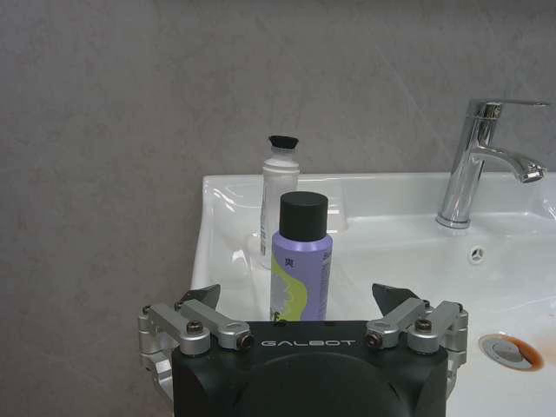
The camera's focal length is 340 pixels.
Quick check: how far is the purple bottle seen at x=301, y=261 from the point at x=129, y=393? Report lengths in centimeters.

58.5cm

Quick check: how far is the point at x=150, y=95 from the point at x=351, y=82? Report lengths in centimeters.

29.2cm

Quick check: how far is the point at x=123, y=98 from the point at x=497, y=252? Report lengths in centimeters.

58.3cm

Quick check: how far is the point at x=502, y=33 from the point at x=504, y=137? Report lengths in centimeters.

16.8cm

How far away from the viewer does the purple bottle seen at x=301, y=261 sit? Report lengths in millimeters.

233mm

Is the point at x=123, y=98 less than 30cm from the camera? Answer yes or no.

no

